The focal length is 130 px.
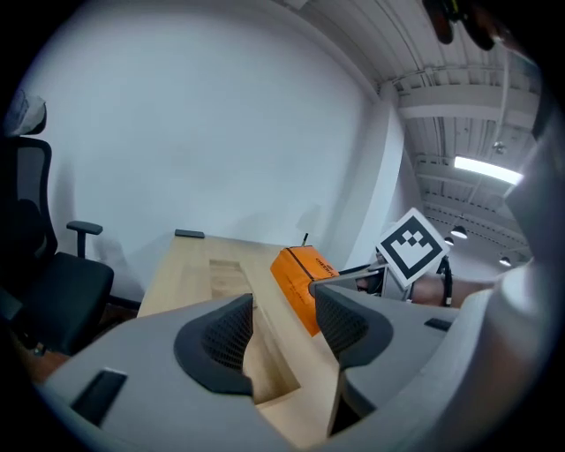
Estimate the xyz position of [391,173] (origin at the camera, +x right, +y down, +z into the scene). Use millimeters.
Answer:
(1182, -560, 1179)

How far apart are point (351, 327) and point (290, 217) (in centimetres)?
94.9

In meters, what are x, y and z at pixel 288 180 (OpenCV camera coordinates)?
(0.029, -0.304, 0.897)

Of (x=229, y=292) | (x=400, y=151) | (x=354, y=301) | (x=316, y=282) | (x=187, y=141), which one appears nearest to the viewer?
(x=354, y=301)

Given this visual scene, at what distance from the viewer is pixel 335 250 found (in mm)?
1286

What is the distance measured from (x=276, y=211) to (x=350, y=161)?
2.984ft

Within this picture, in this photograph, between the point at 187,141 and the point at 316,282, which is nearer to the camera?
the point at 316,282

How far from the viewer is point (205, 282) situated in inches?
15.48

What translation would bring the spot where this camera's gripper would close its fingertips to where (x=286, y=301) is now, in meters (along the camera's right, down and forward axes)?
(0.001, 0.228, 0.334)

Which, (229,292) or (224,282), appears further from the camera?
(224,282)

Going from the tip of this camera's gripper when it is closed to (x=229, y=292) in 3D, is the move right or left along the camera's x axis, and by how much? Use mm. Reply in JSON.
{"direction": "left", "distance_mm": 149}

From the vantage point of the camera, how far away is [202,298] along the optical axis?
1.062 feet

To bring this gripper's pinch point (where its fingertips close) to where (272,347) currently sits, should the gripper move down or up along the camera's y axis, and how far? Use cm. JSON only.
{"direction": "down", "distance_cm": 24.9}

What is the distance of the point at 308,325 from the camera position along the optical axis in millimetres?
169

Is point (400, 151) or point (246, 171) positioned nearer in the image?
point (246, 171)

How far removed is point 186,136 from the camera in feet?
1.730

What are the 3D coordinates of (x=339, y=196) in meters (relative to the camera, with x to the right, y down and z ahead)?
(0.529, -0.266, 1.203)

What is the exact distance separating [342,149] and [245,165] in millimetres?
895

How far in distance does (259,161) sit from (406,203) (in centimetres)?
318.7

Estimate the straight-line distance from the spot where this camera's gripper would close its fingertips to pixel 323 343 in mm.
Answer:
361

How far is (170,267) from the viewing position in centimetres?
37.6

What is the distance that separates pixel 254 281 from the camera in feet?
1.655

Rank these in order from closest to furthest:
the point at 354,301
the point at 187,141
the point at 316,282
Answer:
1. the point at 354,301
2. the point at 316,282
3. the point at 187,141

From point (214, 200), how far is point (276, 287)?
57.1cm

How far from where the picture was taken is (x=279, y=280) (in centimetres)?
22.8

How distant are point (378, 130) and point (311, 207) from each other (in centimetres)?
126.7

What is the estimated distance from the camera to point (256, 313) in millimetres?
293
